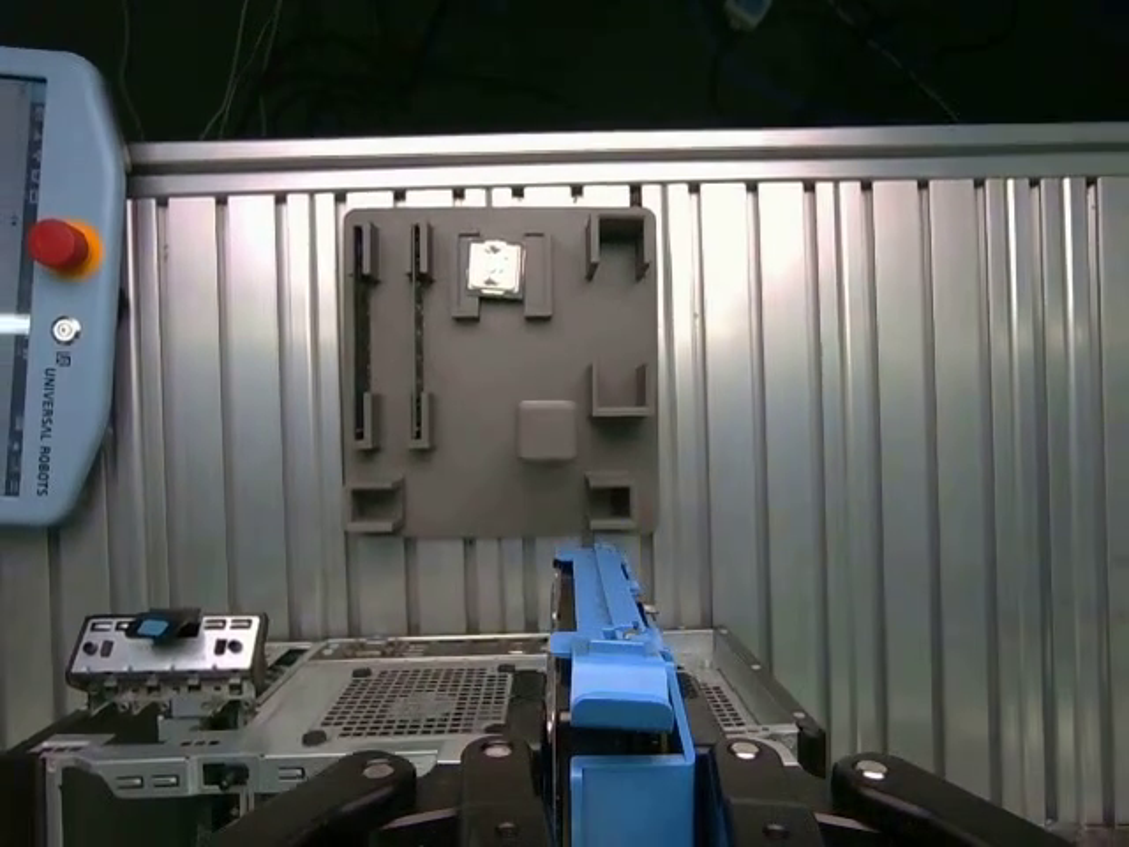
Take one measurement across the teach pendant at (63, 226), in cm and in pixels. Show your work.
Physical size ≈ 29.1 cm
Edges: (63, 53), (63, 523)
Apparent size = 523 − 53 = 470 px
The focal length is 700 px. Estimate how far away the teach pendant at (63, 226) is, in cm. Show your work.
Depth = focal length × physical size ÷ apparent size = 700 × 29.1 ÷ 470 = 43.3 cm
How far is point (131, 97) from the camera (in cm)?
129.0
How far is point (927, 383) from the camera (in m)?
0.475
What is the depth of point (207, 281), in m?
0.463
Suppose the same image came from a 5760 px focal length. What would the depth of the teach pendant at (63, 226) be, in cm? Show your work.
Depth = focal length × physical size ÷ apparent size = 5760 × 29.1 ÷ 470 = 356.6 cm
